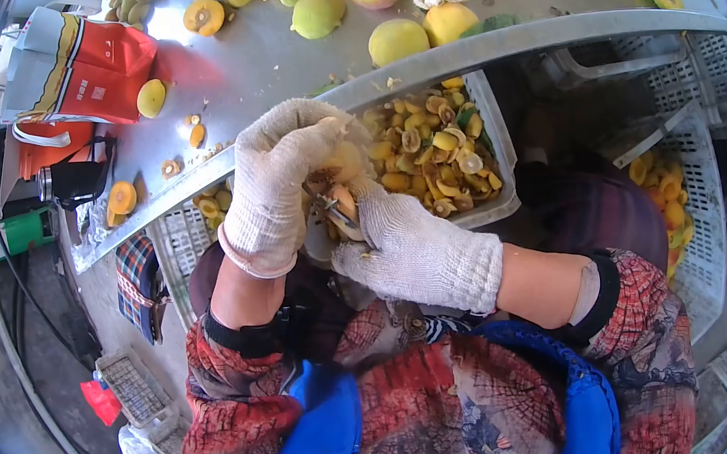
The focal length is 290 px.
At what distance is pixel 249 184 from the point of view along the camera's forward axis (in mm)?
154

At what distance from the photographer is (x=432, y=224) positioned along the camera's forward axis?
0.19 metres

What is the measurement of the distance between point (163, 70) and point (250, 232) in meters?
0.43

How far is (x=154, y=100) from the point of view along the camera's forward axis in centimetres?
34.0

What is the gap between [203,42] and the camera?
1.049 feet

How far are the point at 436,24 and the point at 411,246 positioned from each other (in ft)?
0.69

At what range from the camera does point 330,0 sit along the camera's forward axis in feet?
0.77

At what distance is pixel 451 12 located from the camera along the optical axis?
206 mm

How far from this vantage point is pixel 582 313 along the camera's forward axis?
0.15 m

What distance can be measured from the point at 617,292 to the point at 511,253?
94mm

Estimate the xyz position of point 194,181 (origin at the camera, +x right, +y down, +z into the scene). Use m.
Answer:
(-0.198, -0.051, 0.293)

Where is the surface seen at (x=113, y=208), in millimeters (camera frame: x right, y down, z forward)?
(-464, -29, 380)

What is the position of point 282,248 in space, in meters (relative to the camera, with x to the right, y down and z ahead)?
(-0.051, 0.014, 0.178)

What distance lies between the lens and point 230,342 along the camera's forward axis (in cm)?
20.2

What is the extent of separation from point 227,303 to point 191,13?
1.269ft

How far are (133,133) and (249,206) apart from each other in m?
0.47

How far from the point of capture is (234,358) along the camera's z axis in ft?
0.66
